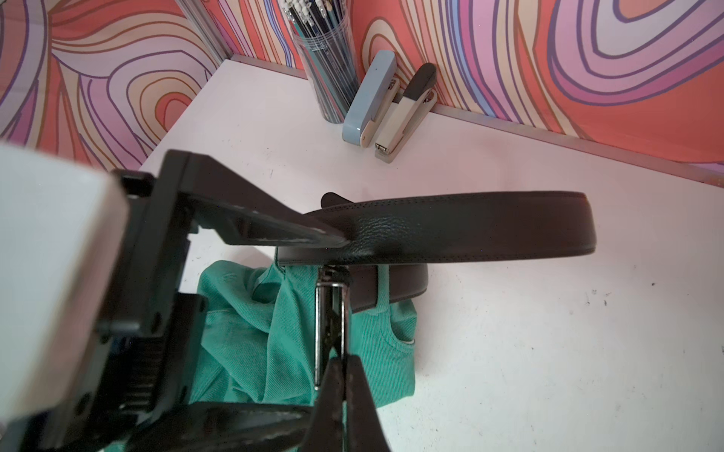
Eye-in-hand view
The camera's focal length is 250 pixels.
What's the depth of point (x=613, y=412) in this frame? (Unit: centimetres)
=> It's 26.1 cm away.
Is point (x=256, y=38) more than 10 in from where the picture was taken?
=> Yes
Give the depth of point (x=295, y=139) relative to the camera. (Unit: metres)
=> About 0.487 m from the camera.
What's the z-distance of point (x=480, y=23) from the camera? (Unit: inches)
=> I'd say 13.5 in.
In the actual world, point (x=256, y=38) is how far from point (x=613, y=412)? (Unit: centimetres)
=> approx 80.5 cm
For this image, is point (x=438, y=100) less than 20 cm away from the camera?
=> No
